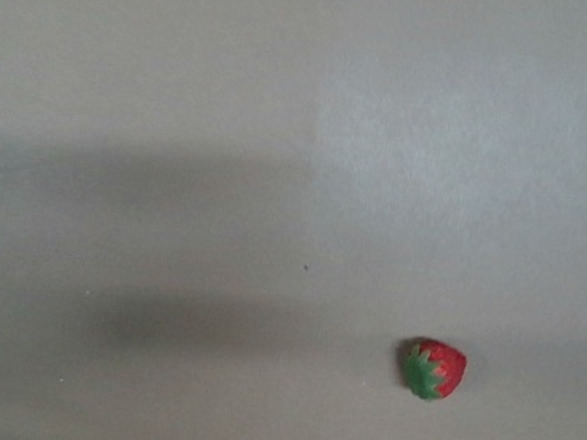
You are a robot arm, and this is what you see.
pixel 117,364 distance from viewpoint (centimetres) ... 35.5
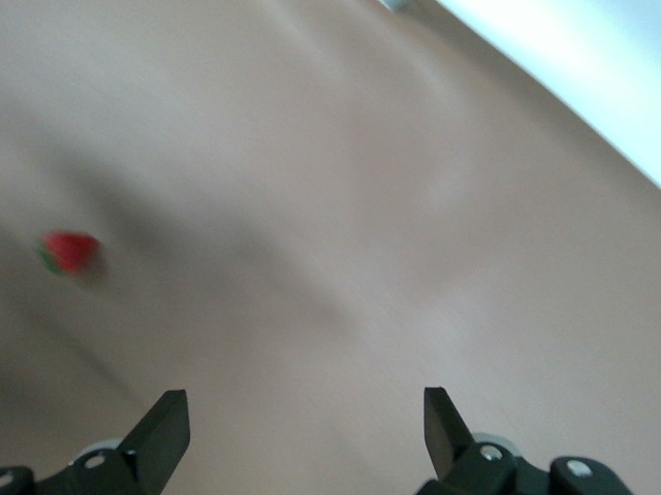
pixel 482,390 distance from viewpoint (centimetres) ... 31.8
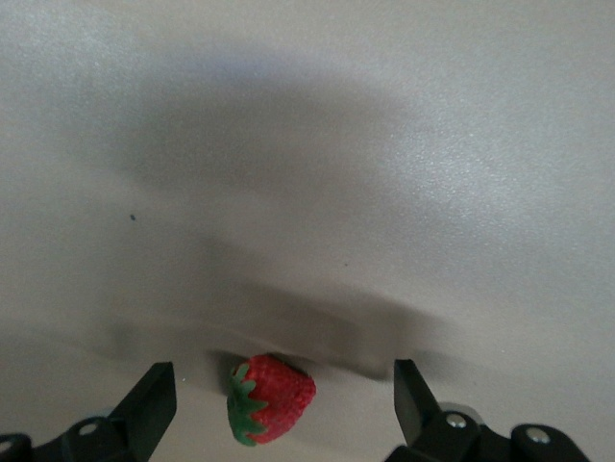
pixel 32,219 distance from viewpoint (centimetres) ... 15.0
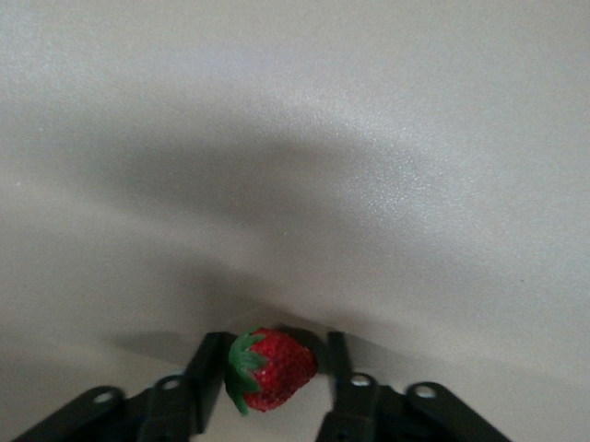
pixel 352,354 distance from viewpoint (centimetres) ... 15.2
